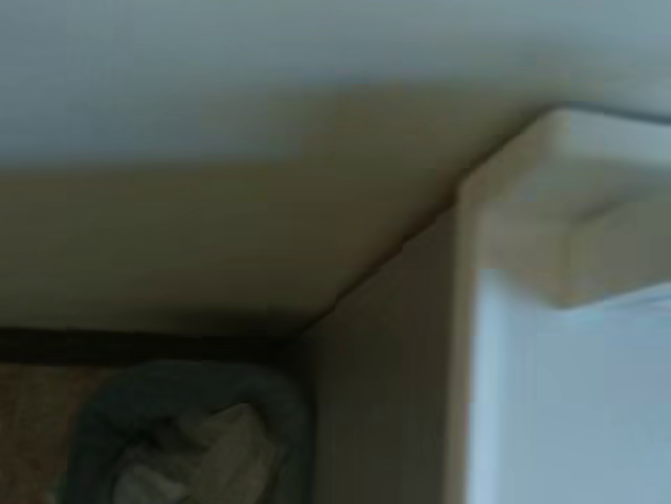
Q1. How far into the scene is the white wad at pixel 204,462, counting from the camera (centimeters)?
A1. Somewhere near 78.4 cm.

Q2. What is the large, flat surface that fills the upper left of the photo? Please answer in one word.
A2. Wall

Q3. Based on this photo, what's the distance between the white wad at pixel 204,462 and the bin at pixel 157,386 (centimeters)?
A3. The distance is about 16.0 cm.

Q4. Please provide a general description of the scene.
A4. The photo is a blurry, dimly lit view looking down along a plain wall towards the floor. A pale piece of furniture stands against the wall on the right. In the lower left, a dark greyish container holding crumpled, light-coloured material sits on a brownish floor.

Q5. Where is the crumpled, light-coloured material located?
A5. In the dark greyish container

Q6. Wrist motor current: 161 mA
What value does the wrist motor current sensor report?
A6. The wrist motor current sensor reports 161 mA.

